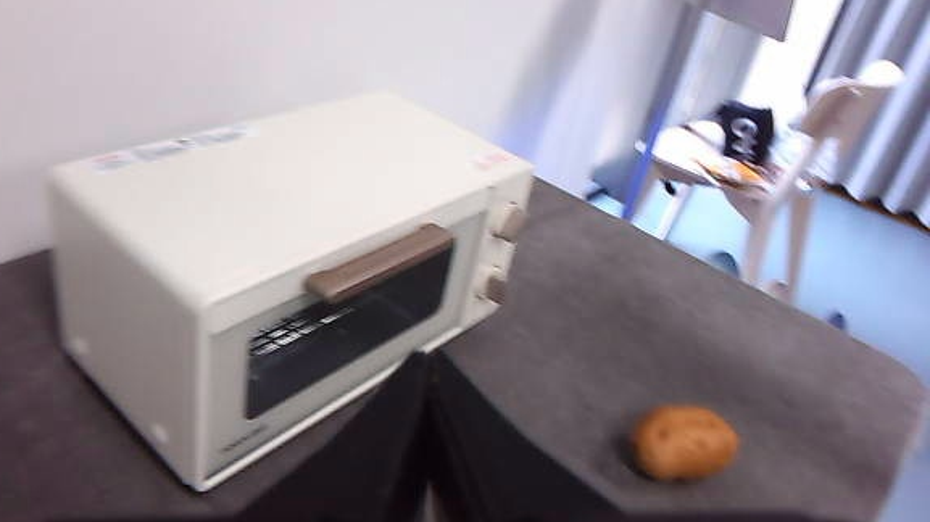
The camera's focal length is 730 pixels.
At full length, the oven measures close to 15.9 inches.
To fit around the oven, the fingers should spread 10.6 inches.
By my estimate, the oven is 19.3 inches from the camera.
